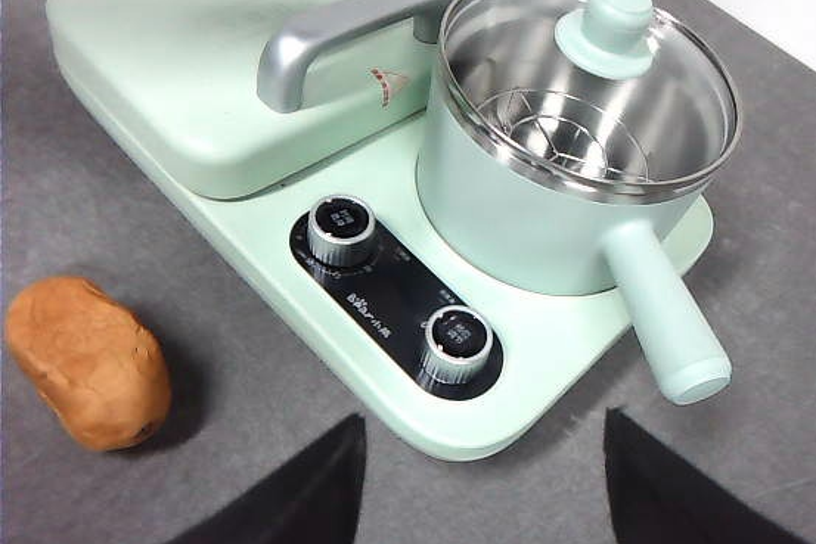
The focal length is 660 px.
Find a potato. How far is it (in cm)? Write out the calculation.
Position in the image: (96, 366)
Opposite edges: (34, 283), (150, 436)
Size in pixels = √((150 − 34)² + (436 − 283)²) = 192 px
True size ≈ 9.1 cm
Distance from the camera = focal length × true size / size in pixels = 660 × 9.1 / 192 = 31.3 cm
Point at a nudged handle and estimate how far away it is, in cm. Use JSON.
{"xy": [316, 30], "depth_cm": 33.7}
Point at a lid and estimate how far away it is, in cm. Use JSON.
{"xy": [624, 64], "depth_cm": 31.2}
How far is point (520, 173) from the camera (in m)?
0.298
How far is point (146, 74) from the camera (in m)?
0.345
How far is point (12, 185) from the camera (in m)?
0.392
